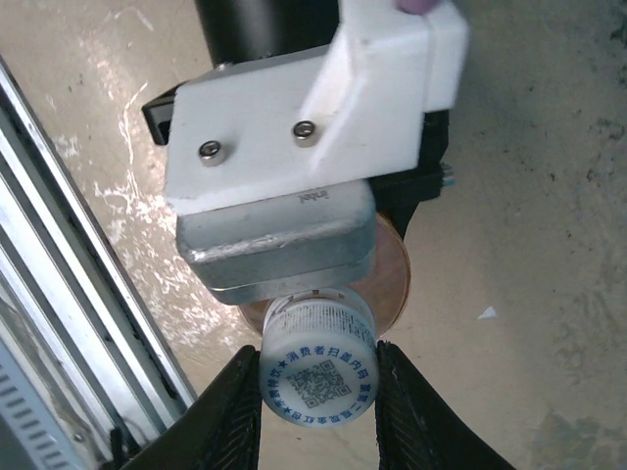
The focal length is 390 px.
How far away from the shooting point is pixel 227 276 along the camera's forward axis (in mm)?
85

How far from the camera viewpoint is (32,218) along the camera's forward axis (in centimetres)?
27.8

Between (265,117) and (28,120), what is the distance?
0.262m

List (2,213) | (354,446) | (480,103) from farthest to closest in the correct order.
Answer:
(354,446), (2,213), (480,103)

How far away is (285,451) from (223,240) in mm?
298

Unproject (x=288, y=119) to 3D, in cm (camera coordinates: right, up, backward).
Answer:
(-0.6, 2.5, -8.5)

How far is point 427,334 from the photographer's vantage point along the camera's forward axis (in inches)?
11.47

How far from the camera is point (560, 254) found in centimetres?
27.6

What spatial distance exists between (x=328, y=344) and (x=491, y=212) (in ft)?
0.738

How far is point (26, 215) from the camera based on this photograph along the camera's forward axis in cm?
27.7

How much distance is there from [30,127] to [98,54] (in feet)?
0.237

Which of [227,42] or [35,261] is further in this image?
[35,261]

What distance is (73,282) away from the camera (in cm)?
28.9

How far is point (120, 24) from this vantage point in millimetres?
247

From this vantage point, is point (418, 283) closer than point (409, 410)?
No

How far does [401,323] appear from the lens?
11.40 inches

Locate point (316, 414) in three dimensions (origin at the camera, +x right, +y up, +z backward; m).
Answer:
(0.001, -0.044, -0.092)
